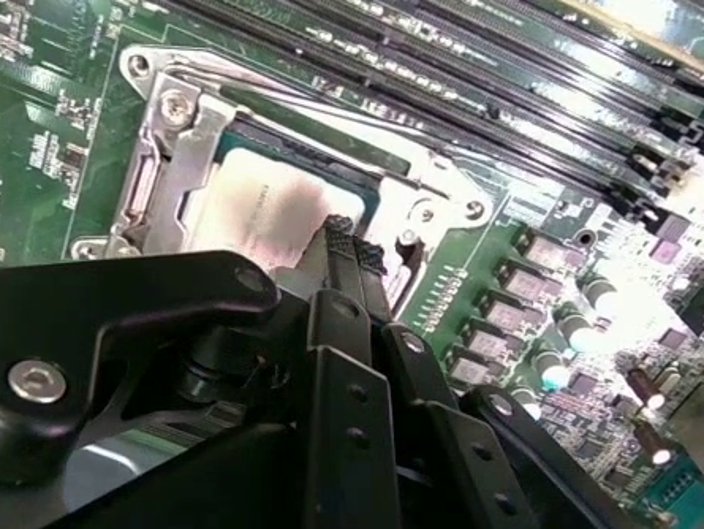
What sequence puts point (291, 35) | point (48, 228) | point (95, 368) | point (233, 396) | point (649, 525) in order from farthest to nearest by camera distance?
point (649, 525) → point (48, 228) → point (291, 35) → point (233, 396) → point (95, 368)

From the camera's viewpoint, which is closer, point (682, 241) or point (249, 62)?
point (249, 62)

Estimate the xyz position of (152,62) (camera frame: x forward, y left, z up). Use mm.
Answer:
(154, 49, 50)

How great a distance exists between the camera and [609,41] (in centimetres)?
15.5

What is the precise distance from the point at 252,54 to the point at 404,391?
0.092 m

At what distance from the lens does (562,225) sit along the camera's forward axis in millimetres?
176

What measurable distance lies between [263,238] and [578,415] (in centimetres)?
11.5

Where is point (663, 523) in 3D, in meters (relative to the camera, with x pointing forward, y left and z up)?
(0.216, -0.105, -0.087)

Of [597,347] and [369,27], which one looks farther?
[597,347]

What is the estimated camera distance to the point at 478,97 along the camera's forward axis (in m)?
0.159

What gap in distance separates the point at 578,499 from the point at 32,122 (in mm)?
154

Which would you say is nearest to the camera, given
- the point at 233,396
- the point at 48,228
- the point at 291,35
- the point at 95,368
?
the point at 95,368

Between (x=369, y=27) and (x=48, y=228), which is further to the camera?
(x=48, y=228)

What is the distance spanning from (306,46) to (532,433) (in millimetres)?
101

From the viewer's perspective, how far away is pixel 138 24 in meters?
0.152

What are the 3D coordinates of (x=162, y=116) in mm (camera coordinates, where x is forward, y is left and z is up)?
(155, 47, 37)

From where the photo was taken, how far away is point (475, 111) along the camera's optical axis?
161 mm

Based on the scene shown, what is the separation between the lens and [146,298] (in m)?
0.091

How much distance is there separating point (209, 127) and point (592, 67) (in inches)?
3.64

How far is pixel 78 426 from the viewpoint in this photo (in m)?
0.067

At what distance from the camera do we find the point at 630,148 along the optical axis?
16.4 centimetres

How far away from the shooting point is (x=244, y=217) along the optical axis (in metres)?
0.164

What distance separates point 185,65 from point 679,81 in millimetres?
117
